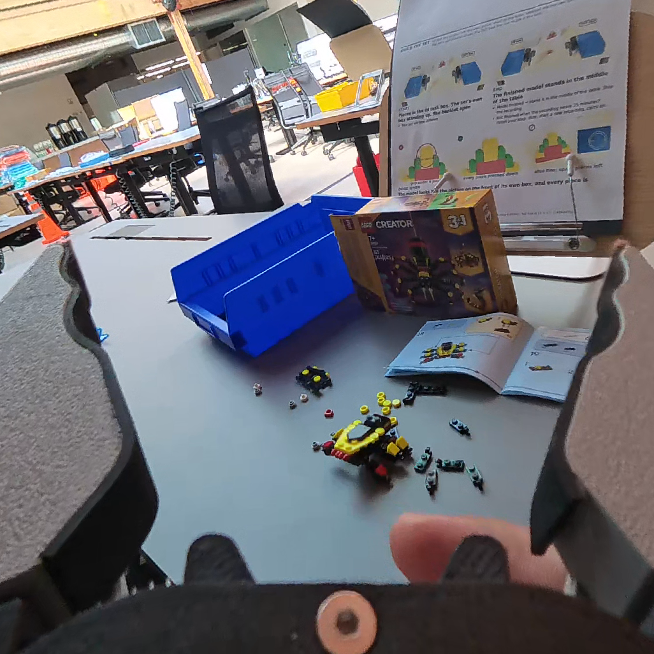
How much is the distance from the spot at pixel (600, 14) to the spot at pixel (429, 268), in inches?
About 12.0 inches.
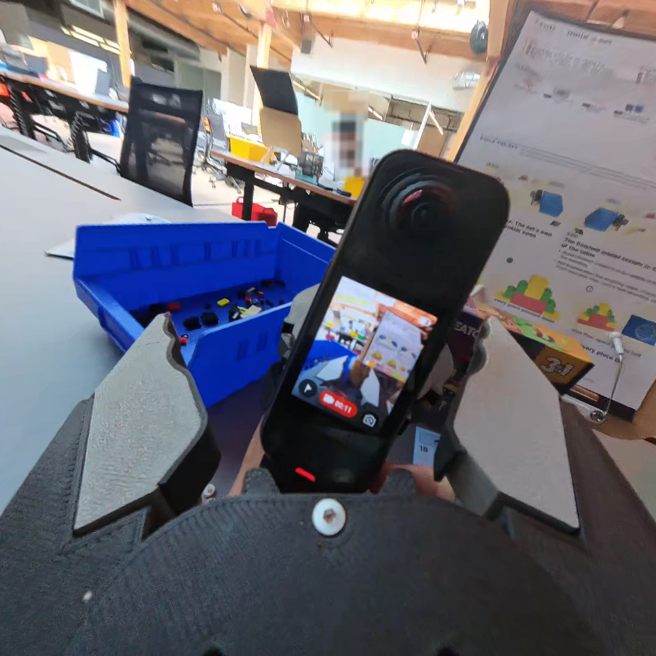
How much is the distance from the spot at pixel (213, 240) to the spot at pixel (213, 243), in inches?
About 0.2 inches.
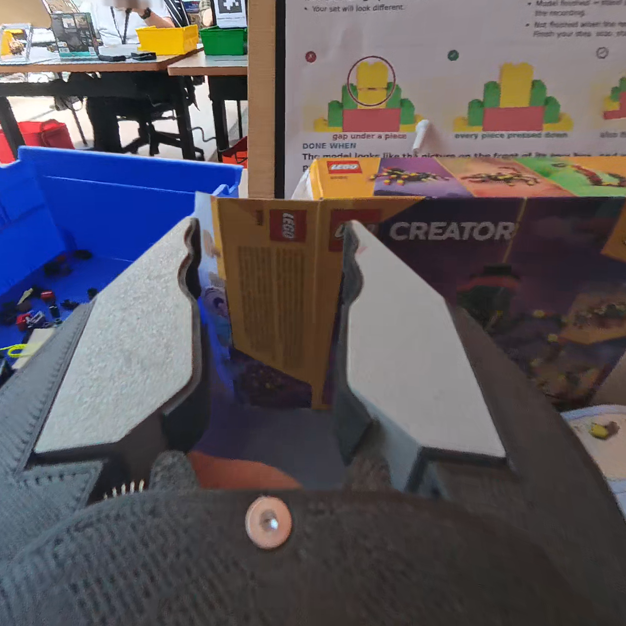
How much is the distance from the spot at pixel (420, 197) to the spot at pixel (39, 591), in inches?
About 5.9 inches.
